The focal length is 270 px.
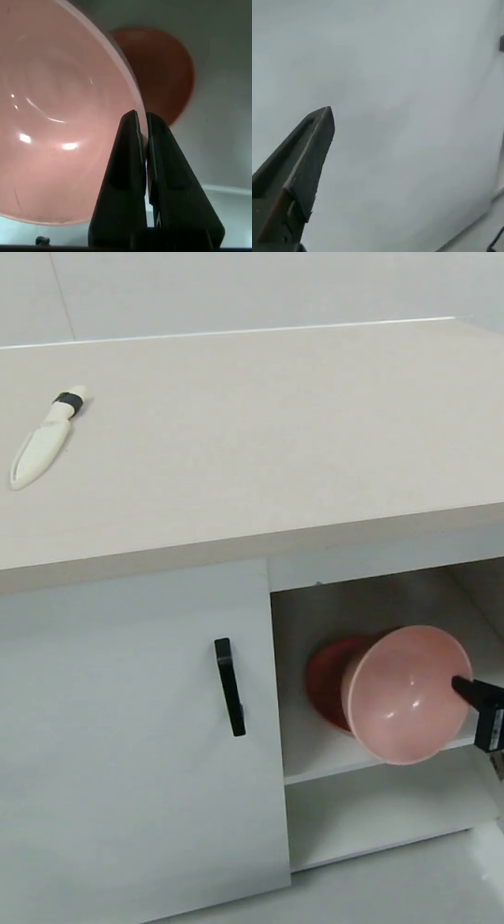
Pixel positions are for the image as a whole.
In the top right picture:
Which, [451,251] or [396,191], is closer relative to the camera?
[396,191]

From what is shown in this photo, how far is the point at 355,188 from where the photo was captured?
341 millimetres

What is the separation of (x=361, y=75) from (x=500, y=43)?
20.1 cm

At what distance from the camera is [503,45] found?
334 mm

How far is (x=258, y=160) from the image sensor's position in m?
0.248

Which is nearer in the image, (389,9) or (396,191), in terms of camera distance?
(389,9)

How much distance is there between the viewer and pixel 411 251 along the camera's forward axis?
22.64 inches

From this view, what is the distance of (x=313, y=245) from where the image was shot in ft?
1.190

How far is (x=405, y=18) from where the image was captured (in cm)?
24.2

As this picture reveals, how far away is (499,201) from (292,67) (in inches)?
31.15

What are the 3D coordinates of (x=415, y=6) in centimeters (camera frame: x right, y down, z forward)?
(3.3, -10.7, 24.0)

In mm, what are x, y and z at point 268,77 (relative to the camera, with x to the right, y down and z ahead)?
(-80, -35, 212)

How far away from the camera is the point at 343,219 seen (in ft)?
1.202

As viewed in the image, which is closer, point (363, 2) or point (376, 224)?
point (363, 2)

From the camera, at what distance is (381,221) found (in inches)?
16.79

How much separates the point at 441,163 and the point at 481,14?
23.2cm
